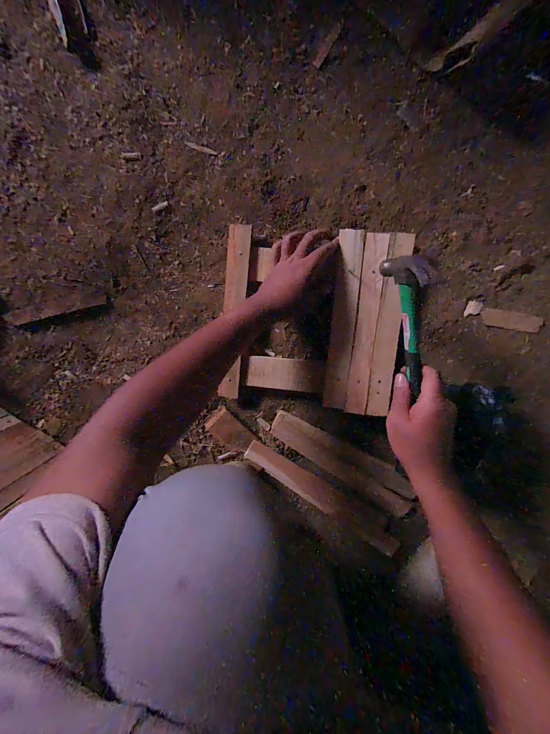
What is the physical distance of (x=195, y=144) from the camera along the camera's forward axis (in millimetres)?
449

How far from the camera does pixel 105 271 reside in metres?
0.508

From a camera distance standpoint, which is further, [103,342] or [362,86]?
[103,342]

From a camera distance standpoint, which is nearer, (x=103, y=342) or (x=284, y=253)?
(x=284, y=253)

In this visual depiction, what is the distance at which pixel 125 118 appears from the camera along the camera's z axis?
1.465 feet

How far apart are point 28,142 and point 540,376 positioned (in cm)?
90.9

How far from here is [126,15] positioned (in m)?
0.402

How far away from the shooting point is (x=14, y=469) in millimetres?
510

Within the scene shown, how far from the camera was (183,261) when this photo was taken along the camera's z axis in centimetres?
50.6

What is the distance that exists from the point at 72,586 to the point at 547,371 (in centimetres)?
63.3

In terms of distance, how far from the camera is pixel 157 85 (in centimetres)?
43.1

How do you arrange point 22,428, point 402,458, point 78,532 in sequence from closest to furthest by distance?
point 78,532
point 402,458
point 22,428

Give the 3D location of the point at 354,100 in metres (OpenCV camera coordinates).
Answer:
(0.117, -0.395, 0.409)

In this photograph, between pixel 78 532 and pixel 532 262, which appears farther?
pixel 532 262

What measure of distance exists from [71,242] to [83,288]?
0.078 m

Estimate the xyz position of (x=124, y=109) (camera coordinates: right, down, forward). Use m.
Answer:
(-0.242, -0.417, 0.443)

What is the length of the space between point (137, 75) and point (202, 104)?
114 millimetres

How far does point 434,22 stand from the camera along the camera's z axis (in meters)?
0.359

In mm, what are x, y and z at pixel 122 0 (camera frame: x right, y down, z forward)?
(-224, -541, 394)

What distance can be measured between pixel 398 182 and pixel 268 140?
21.3 cm

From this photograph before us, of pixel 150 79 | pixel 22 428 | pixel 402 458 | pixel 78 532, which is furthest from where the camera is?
pixel 22 428

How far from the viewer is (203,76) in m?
0.420

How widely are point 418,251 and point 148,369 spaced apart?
0.442 m
